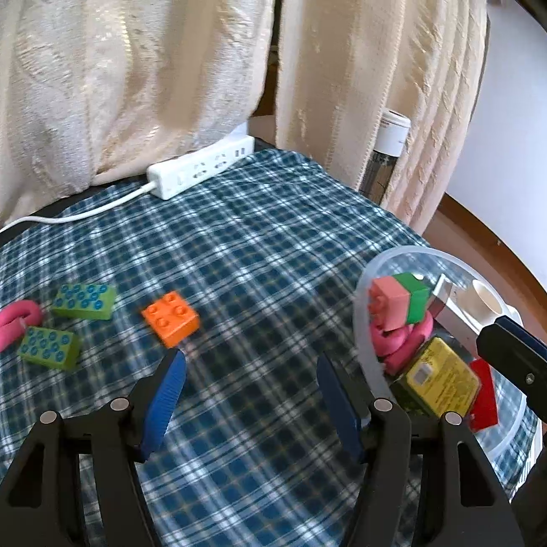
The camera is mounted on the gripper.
Would the smaller green dotted block near (x=51, y=348) lead if the white power strip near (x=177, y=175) and the smaller green dotted block near (x=51, y=348) got reeled in toward the camera together?
=> yes
In the picture, if the white power strip slid a little to the left, would the sideways gap between the white power strip and the smaller green dotted block near (x=51, y=348) widen?
=> no
If the left half of the photo were blacked out, could you still see the orange brick near (x=170, y=316)?
=> no
Would the white power strip be left of centre in a horizontally flipped copy of this image?
=> no
A caption banner slides in from one edge of the photo. From which edge, top or bottom, must it come to cover the smaller green dotted block near (x=51, y=348) before the white power strip?
=> bottom
